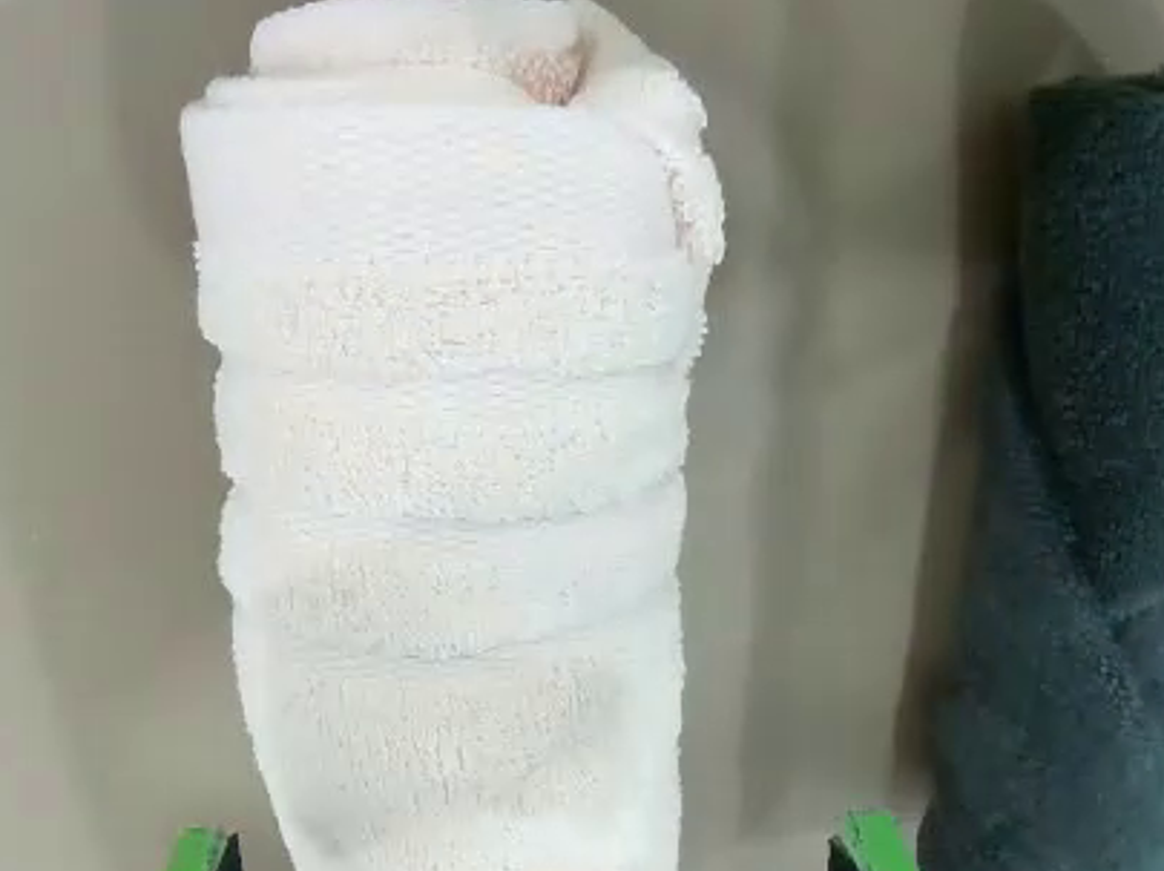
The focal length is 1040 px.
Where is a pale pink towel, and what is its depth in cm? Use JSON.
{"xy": [455, 570], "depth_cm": 14.1}
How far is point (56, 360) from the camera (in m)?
0.170
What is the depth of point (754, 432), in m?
0.216
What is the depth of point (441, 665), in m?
0.147
